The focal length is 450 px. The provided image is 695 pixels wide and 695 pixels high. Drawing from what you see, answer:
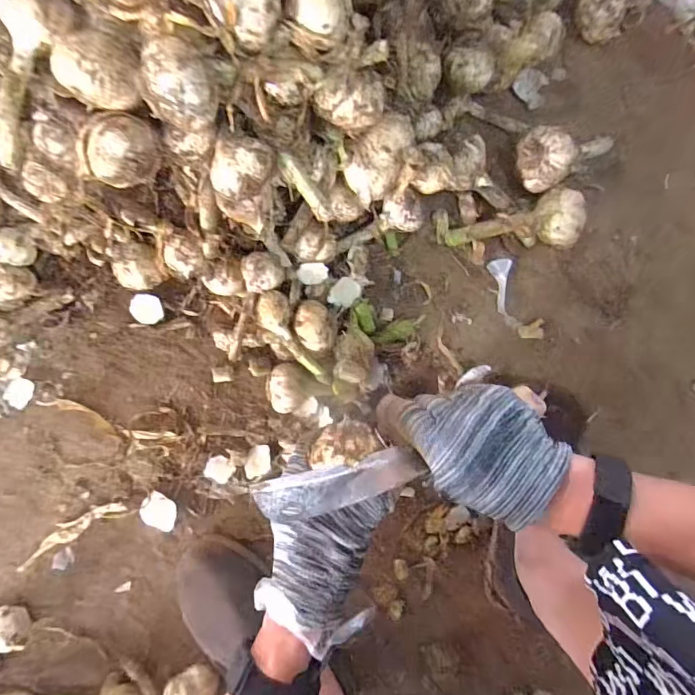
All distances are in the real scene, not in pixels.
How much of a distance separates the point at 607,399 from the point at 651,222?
23.3 centimetres

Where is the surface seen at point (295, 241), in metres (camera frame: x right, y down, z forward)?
(-0.050, -0.103, 0.437)

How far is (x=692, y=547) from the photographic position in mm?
269

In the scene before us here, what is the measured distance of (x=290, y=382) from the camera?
0.448 meters

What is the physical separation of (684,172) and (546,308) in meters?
0.272

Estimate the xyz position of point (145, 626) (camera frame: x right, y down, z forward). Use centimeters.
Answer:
(-21.8, 30.1, 48.5)

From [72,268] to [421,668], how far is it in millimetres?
584

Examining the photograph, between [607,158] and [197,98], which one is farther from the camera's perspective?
[607,158]

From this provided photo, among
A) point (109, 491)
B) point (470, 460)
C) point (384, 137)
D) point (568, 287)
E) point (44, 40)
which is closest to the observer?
point (470, 460)

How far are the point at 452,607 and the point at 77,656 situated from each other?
41.2 cm

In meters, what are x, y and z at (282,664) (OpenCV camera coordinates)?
(-0.040, 0.192, 0.273)

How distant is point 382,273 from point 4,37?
14.49 inches

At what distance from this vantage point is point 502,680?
20.56 inches

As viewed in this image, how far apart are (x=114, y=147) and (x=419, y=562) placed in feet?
1.625

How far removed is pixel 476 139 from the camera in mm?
471

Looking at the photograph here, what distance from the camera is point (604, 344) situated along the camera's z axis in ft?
1.824

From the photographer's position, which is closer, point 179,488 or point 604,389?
point 179,488

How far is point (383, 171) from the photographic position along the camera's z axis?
40.9 centimetres

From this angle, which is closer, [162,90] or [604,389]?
[162,90]

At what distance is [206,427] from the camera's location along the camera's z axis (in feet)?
1.569

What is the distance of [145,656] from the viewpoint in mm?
479

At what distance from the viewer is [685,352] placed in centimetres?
58.2

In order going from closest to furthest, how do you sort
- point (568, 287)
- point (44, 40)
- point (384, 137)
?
point (44, 40)
point (384, 137)
point (568, 287)
